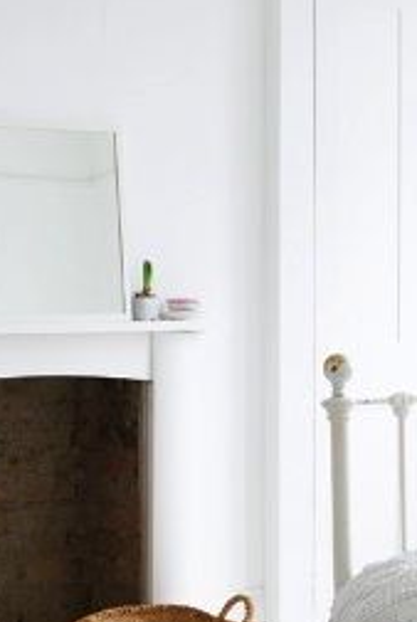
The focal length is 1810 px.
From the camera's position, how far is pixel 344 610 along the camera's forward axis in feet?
9.94

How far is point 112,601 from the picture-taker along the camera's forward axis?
17.6 feet

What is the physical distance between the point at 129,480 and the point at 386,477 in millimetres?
767

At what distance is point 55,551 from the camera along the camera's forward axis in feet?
17.7

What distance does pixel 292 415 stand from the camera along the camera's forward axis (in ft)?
17.1

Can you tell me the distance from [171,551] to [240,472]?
0.35 metres

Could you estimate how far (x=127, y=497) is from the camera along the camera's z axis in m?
5.25

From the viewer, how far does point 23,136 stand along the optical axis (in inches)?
191

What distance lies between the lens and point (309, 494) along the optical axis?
524cm

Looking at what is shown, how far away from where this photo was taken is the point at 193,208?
5.12m

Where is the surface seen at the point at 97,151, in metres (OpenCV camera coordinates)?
(-0.30, -0.43, 4.95)

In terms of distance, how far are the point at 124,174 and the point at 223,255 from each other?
0.39 meters

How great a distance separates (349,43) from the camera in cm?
529

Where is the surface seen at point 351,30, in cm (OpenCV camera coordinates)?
(42, -82, 529)

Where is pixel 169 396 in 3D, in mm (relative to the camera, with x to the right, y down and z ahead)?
(-109, 237, 5043)

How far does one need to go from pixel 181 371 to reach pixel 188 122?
0.70 meters

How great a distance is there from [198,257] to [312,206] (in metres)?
0.37

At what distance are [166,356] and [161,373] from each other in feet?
0.16
